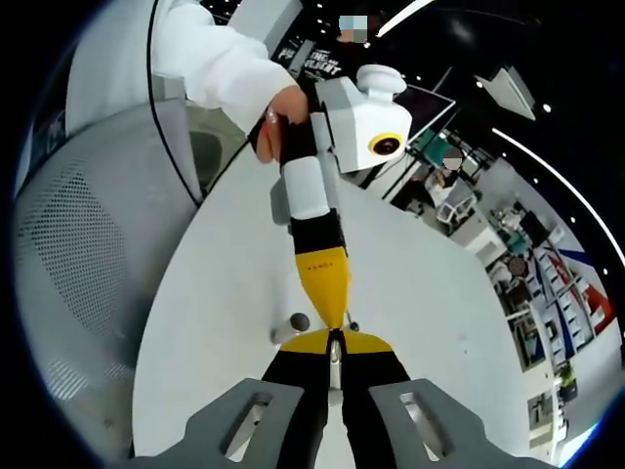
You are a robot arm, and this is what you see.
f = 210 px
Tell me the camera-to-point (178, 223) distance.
244 millimetres
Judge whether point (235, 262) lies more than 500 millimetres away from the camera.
no
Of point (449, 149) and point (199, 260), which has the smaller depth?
point (199, 260)
